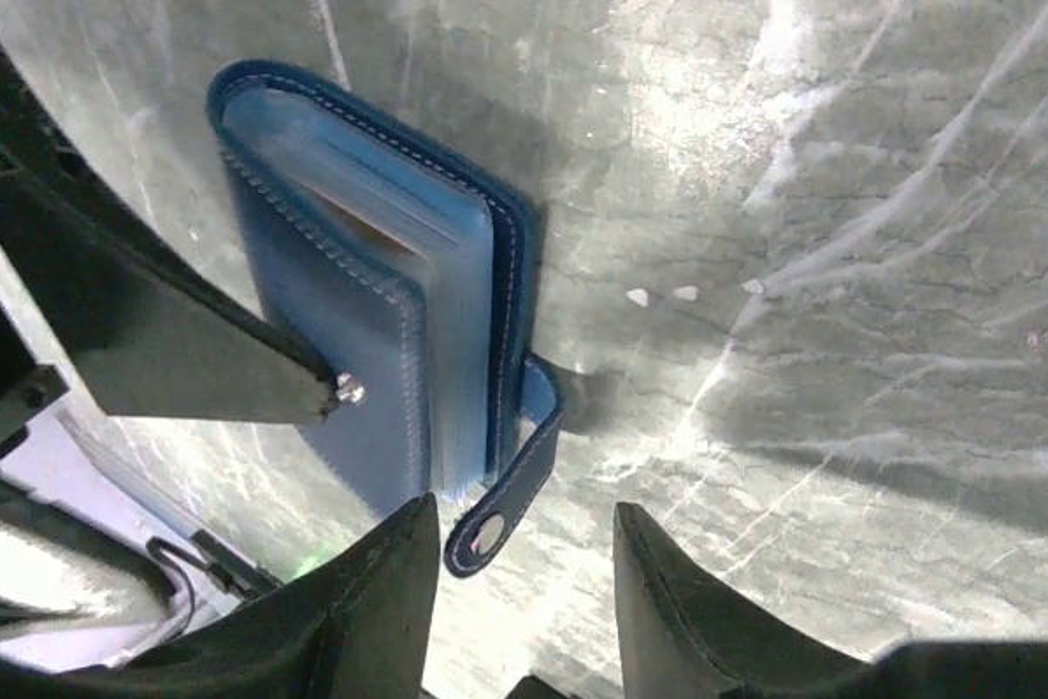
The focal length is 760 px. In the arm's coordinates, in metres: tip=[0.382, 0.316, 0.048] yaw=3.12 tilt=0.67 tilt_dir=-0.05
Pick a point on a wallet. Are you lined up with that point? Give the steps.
Wallet: pixel (392, 237)
Where the gripper would land, going straight down: (622, 411)
Error right in the image ≈ -0.041 m
Error up in the image ≈ 0.039 m
Image right, in the arm's axes = (cos(yaw), sin(yaw)) = (cos(3.12), sin(3.12)) = (-1.000, 0.022)
Image up, in the arm's axes = (-sin(yaw), cos(yaw)) = (-0.022, -1.000)
Move = error right × image right + error up × image up = -0.041 × (-1.000, 0.022) + 0.039 × (-0.022, -1.000) = (0.040, -0.040) m
Target = tip + move = (0.382, 0.316) + (0.040, -0.040) = (0.422, 0.276) m
Length of the move = √(0.040² + (-0.040)²) = 0.057 m
Lined up (within 0.02 m)? 0.057 ≥ 0.02, so no
